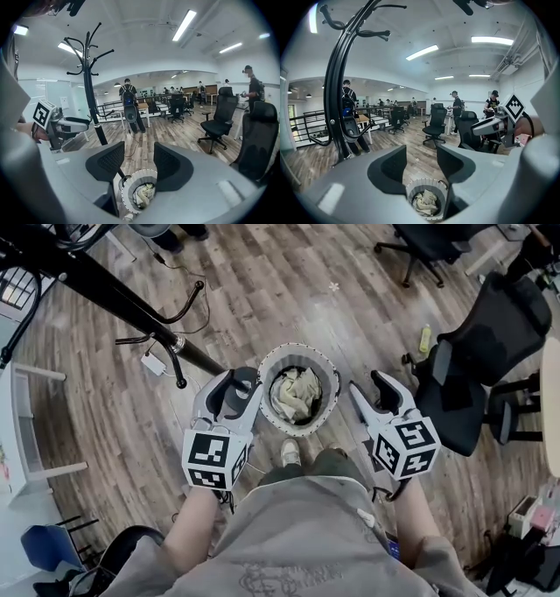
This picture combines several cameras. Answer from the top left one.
viewer distance to the spot at pixel (177, 54): 7.8 feet
how much farther the spot at pixel (171, 144) is than the spot at pixel (91, 105): 2.9 feet
the spot at pixel (89, 113) behind the spot at pixel (80, 137) (depth): 3.7 feet
the spot at pixel (80, 137) distance from the spot at pixel (91, 105): 9.1 feet
Distance (the spot at pixel (177, 54), the spot at pixel (190, 145)): 12.3 feet
